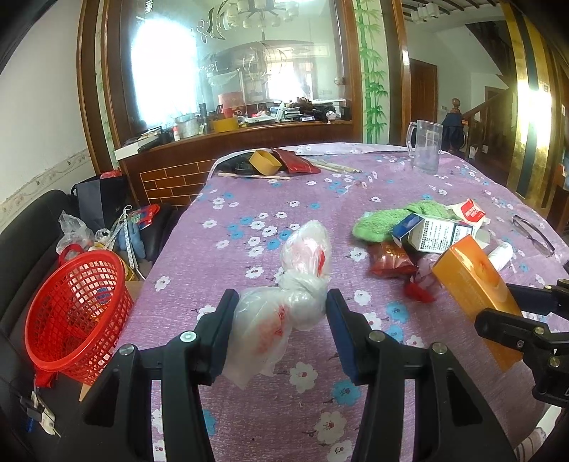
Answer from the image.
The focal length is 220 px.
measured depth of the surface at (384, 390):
50 mm
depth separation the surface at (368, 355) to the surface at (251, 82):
782 mm
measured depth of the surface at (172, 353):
63 mm
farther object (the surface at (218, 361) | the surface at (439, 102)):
the surface at (439, 102)
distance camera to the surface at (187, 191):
993 mm
